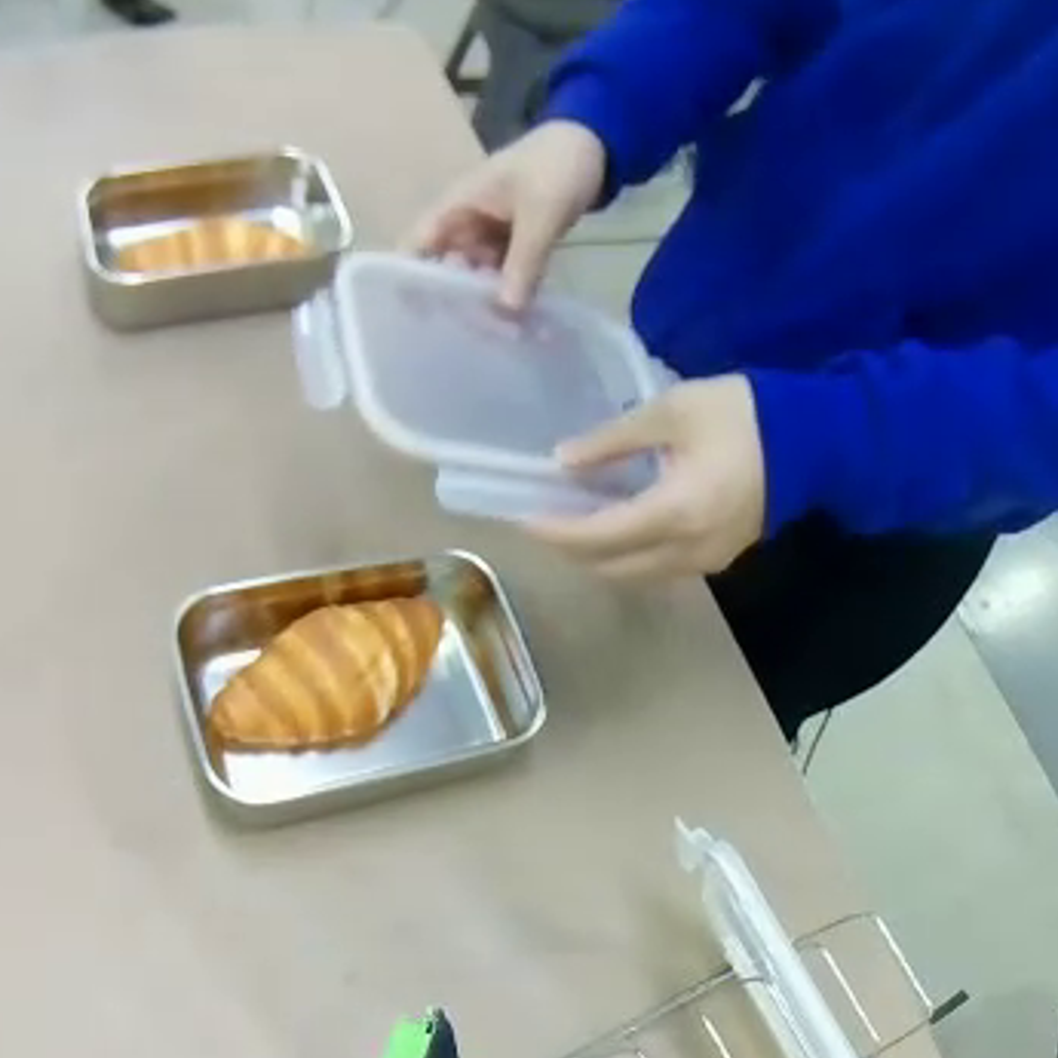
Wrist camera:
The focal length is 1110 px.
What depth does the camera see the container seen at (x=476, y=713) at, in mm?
636
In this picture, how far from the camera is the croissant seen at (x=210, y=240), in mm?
680
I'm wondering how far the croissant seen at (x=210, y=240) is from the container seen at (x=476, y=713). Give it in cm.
38.9
